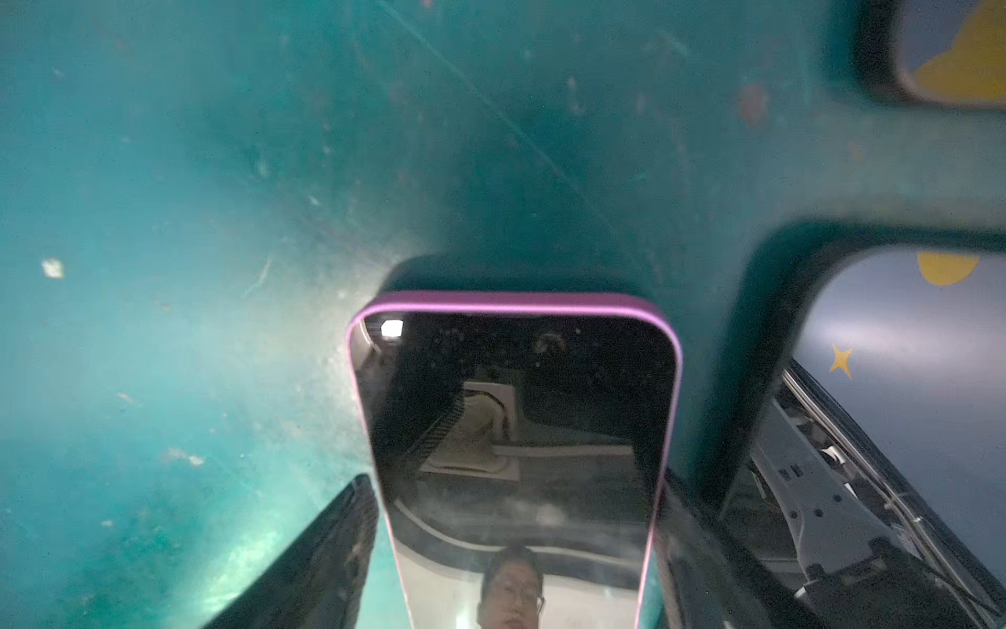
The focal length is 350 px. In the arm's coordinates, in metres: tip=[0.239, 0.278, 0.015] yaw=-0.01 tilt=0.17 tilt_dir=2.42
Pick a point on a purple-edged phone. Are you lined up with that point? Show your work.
Purple-edged phone: pixel (518, 391)
Going straight down, the gripper lands at: (502, 490)
Offset right in the picture ≈ 0.005 m
Offset up in the picture ≈ 0.034 m
Picture right, in the arm's axes = (cos(yaw), sin(yaw)) = (cos(-0.01), sin(-0.01)) = (1.000, -0.010)
Picture up, in the arm's axes = (-sin(yaw), cos(yaw)) = (0.010, 1.000)
Move = offset right × picture right + offset up × picture up = 0.005 × (1.000, -0.010) + 0.034 × (0.010, 1.000) = (0.005, 0.034) m
Target = tip + move = (0.239, 0.278) + (0.005, 0.034) = (0.244, 0.312) m
Distance to move = √(0.005² + 0.034²) = 0.034 m
Lined up (within 0.02 m)? 0.034 ≥ 0.02, so no
